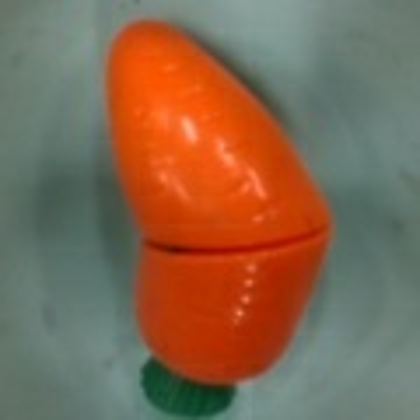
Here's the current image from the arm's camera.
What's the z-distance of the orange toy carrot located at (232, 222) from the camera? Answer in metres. 0.089 m
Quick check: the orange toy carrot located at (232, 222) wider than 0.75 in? yep
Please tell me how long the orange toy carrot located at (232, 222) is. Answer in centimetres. 5.9 cm
